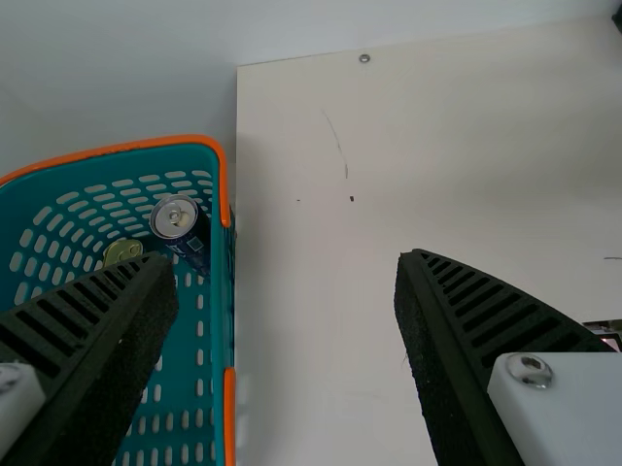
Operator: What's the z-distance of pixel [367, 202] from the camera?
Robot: Approx. 40.5 cm.
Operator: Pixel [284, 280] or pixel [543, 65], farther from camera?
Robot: Pixel [543, 65].
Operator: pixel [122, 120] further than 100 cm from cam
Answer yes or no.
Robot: No.
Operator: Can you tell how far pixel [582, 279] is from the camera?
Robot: Approx. 34.9 cm.
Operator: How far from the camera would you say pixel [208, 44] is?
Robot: Approx. 47.4 cm.
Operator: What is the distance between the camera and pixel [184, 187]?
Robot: Approx. 47.3 cm.
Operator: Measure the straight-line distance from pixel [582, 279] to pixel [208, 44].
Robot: Approx. 48.9 cm.
